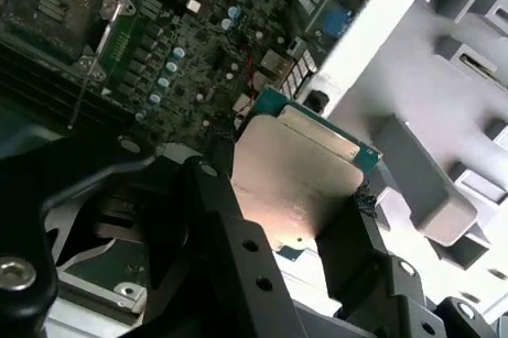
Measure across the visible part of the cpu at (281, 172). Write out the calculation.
Actual span ≈ 4.1 cm
Opposite edges: (235, 146), (341, 207)
Span in pixels = √((341 − 235)² + (207 − 146)²) = 122 px
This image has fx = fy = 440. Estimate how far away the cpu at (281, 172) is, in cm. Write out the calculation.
Distance = focal length × actual span ÷ span in pixels = 440 × 4.1 ÷ 122 = 14.8 cm
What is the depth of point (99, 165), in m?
0.094
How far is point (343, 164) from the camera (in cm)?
13.8
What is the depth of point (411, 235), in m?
0.434
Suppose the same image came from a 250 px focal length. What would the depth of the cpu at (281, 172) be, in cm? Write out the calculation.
Distance = focal length × actual span ÷ span in pixels = 250 × 4.1 ÷ 122 = 8.4 cm
